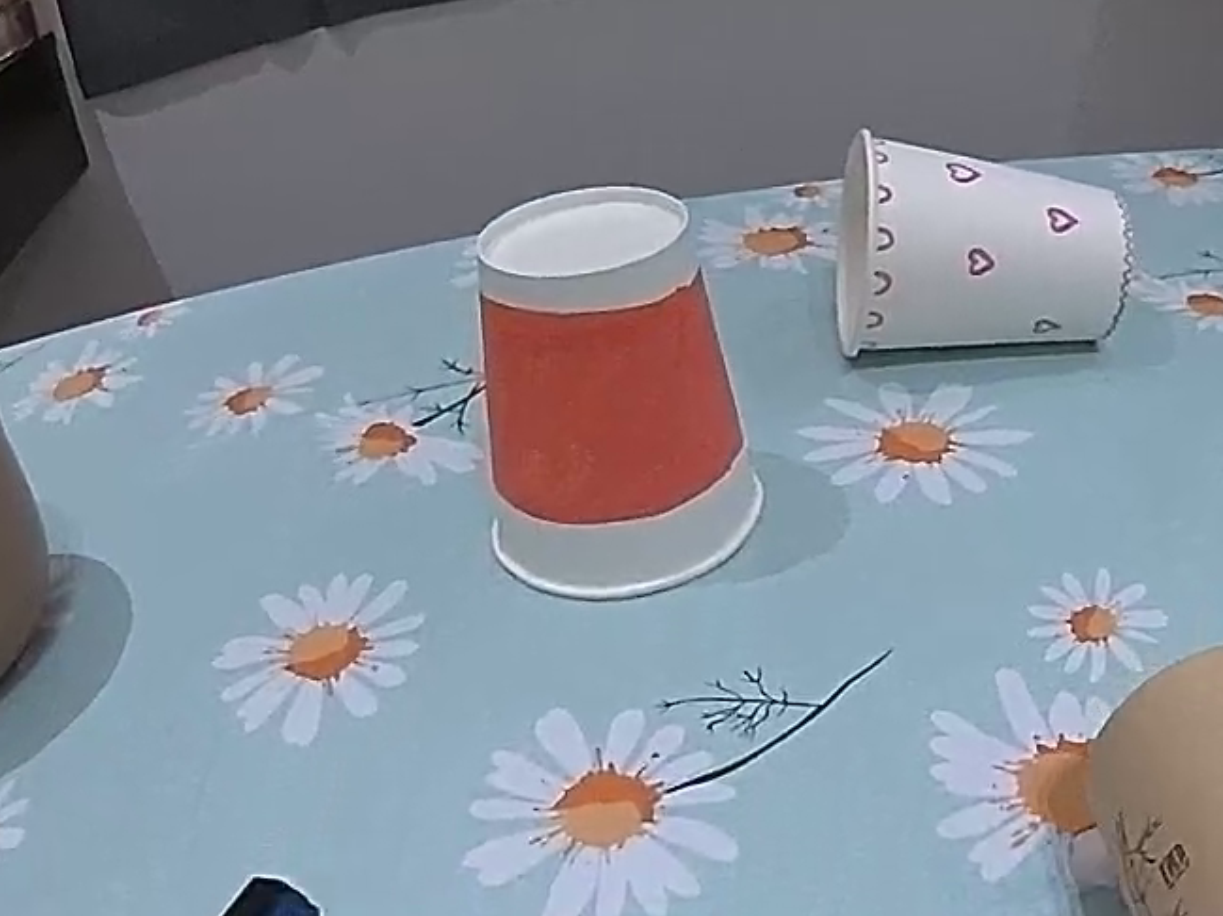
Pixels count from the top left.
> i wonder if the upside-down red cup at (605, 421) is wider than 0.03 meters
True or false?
True.
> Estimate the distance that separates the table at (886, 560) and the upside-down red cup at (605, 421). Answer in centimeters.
Roughly 8.6 centimeters.
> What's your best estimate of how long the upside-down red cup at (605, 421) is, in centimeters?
Roughly 10.8 centimeters.
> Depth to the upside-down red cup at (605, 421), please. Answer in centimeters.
Roughly 28.0 centimeters.
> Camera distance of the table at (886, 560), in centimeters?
Roughly 31.4 centimeters.
